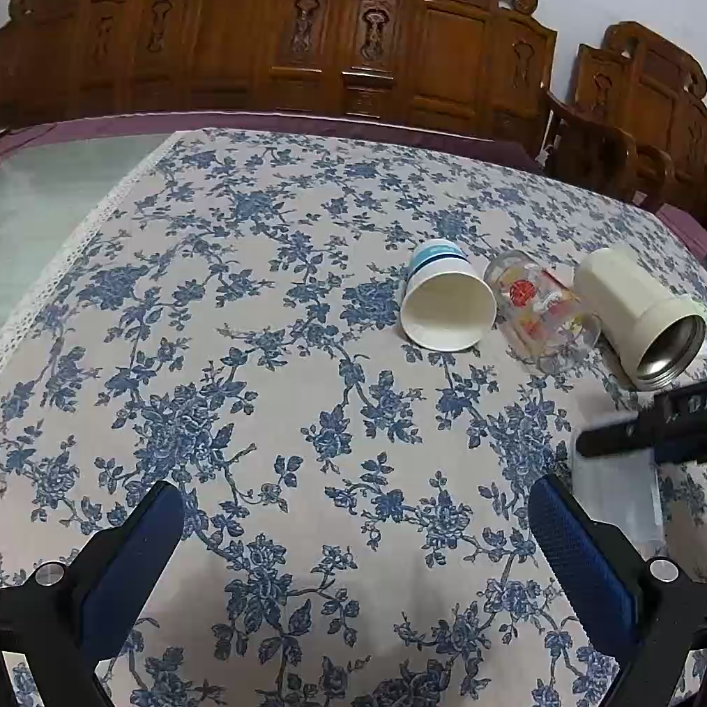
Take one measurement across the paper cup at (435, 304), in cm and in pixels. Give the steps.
Actual span ≈ 7.0 cm
Opposite edges: (402, 330), (476, 273)
Span in pixels = √((476 − 402)² + (330 − 273)²) = 93 px
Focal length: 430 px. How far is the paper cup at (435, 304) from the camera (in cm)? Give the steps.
Depth = focal length × actual span / span in pixels = 430 × 7.0 / 93 = 32.4 cm
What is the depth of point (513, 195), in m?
0.610
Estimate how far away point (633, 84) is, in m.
1.073
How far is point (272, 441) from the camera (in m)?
0.256
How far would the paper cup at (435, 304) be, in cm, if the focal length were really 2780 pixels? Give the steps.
Depth = focal length × actual span / span in pixels = 2780 × 7.0 / 93 = 209.2 cm
